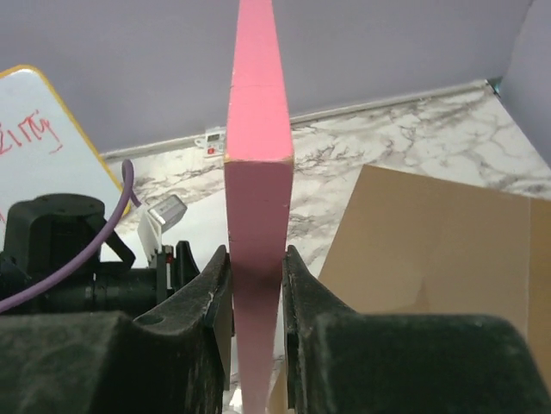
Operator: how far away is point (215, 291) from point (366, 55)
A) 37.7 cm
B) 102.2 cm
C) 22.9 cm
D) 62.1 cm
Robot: D) 62.1 cm
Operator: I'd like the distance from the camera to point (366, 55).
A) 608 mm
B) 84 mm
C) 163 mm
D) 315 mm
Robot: A) 608 mm
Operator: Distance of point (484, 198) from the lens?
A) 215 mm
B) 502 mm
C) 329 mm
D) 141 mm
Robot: B) 502 mm
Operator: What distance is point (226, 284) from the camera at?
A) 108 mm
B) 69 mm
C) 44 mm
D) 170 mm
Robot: A) 108 mm
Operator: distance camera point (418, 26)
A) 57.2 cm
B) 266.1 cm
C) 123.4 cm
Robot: A) 57.2 cm
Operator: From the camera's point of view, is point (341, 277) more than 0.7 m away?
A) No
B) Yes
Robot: A) No
